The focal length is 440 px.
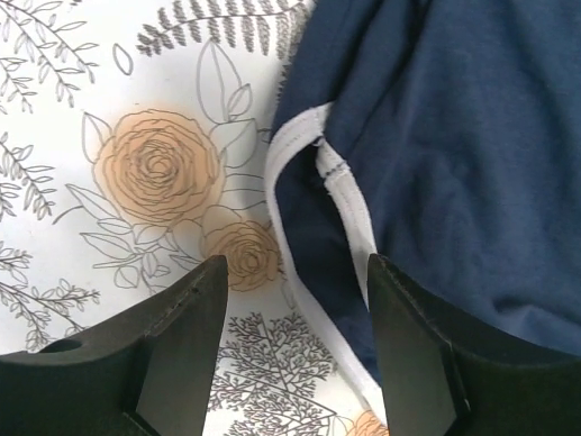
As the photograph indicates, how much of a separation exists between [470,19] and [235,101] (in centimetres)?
7.6

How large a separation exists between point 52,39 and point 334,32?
0.280ft

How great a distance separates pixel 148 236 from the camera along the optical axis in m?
0.15

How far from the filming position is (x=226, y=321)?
0.545ft

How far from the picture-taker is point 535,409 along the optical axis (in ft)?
0.16

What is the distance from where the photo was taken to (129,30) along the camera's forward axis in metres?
0.13

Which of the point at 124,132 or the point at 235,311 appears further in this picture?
the point at 235,311

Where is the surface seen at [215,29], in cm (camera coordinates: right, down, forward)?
(-2.3, -5.8, 13.4)

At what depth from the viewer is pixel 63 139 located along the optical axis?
142 mm

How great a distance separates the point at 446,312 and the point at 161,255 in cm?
10.0

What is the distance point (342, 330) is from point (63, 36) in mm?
135

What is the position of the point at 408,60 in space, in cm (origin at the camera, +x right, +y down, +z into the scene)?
(3.6, -4.8, 13.3)

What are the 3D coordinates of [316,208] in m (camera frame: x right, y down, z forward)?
(0.009, -0.003, 0.151)

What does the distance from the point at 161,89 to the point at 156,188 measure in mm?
32

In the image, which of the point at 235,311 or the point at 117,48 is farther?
the point at 235,311

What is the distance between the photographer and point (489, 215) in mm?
147

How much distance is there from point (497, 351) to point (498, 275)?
91mm

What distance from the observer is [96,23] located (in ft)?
0.43

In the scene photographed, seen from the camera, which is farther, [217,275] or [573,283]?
[573,283]

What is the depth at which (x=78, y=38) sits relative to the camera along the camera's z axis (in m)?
0.13

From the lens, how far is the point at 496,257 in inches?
5.97
